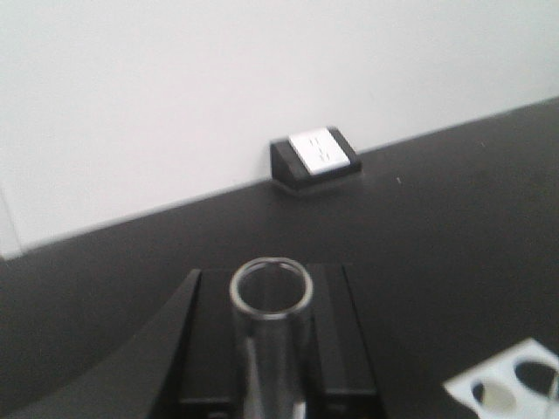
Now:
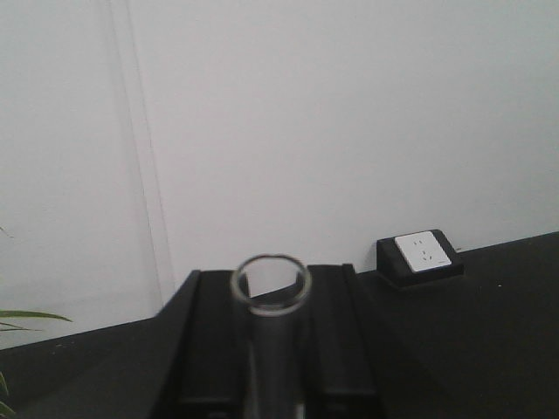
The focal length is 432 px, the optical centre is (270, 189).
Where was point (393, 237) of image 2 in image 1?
[287, 136]
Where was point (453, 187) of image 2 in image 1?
[349, 78]
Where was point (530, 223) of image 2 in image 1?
[422, 119]
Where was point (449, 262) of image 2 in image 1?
[347, 160]
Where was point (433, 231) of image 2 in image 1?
[329, 128]
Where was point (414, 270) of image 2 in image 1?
[312, 171]
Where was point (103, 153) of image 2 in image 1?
out of view
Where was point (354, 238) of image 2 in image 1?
[243, 141]
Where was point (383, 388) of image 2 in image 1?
on the gripper
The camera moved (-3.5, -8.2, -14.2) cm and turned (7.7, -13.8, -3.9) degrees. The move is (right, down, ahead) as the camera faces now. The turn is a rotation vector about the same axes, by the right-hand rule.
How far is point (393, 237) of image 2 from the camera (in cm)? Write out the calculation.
In image 1: (287, 136)
Lens distortion: small
With the camera's turn undone = (287, 136) rotated by (-7.7, 13.8, 3.9) degrees = (396, 199)
Shift in y = 199 - 237 = -38 px
Pixels from centre = 199 - 189 = 10 px
Depth = (focal length · move down - pixels from centre · move ahead) / shift = (432 · (-8.2) - 10 · (-14.2)) / (-38) = (-3542.4 - (-142)) / (-38) = -3400.4 / (-38) = 89.5 cm
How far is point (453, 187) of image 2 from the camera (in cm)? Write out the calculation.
In image 1: (349, 78)
Lens distortion: small
With the camera's turn undone = (349, 78) rotated by (-7.7, 13.8, 3.9) degrees = (466, 142)
Shift in y = 142 - 187 = -45 px
Pixels from centre = 142 - 189 = -47 px
Depth = (focal length · move down - pixels from centre · move ahead) / shift = (432 · (-8.2) - (-47) · (-14.2)) / (-45) = (-3542.4 - 667.4) / (-45) = -4209.8 / (-45) = 93.6 cm
